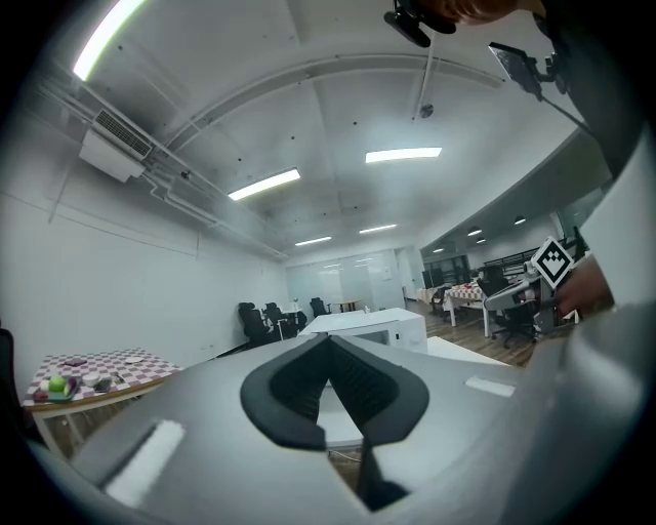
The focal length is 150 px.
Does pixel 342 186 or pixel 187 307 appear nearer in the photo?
pixel 187 307

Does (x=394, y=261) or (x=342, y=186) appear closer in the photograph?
(x=342, y=186)

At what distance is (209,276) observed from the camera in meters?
3.01

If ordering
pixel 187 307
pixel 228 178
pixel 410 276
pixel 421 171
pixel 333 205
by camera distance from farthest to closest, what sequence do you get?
pixel 410 276, pixel 333 205, pixel 421 171, pixel 228 178, pixel 187 307

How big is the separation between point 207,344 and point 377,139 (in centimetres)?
547.9

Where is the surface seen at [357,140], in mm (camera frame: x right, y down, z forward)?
(561, -2383, 2571)

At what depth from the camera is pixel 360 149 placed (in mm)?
2786

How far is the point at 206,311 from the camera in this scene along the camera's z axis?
2.74 m

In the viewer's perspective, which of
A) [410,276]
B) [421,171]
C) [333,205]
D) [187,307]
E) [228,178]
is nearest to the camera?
[187,307]

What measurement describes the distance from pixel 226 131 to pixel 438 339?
3746 millimetres

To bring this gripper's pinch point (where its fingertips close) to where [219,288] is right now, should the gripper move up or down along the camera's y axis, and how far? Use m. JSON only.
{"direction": "down", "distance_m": 0.599}

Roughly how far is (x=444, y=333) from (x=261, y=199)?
214.46 inches

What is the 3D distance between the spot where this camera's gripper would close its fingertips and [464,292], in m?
3.27

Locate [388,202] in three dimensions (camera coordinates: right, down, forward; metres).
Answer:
(2.126, -2.091, 5.065)

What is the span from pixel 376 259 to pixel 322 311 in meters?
2.95

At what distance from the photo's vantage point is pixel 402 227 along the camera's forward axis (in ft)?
19.65

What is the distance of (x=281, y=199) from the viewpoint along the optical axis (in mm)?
4172

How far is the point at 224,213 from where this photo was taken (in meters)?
3.51

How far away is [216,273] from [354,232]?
16.730 ft

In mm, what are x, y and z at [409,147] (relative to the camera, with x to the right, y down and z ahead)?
(1771, -2518, 2710)

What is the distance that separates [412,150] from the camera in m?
1.83

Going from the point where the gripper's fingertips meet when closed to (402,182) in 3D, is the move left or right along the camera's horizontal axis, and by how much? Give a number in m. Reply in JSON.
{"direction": "right", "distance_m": 2.136}

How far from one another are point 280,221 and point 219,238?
7.904 ft

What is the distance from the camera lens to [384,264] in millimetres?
5939

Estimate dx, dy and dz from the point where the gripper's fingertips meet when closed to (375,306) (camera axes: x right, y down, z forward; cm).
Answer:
(181.6, 168.0, 564.0)

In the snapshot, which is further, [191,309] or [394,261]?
[394,261]

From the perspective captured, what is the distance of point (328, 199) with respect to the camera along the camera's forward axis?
14.878ft
